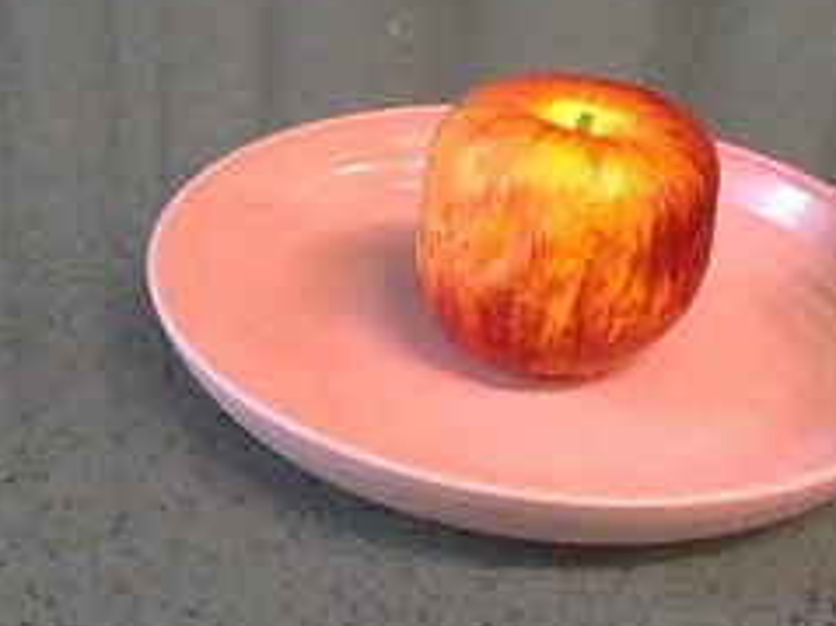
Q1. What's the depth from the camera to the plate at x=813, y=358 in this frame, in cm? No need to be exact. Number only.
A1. 34

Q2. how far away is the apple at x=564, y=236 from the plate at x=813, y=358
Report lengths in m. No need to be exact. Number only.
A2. 0.09

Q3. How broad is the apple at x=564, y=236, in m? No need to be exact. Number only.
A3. 0.06

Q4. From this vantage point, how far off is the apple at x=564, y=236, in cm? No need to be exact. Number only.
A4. 30

